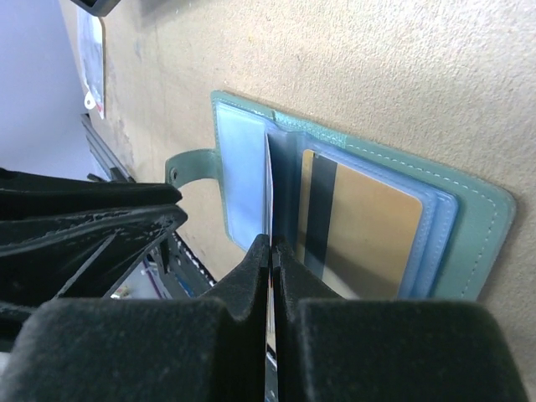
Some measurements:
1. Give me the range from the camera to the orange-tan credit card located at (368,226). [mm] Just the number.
126
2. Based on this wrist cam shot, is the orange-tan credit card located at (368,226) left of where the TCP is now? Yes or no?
No.
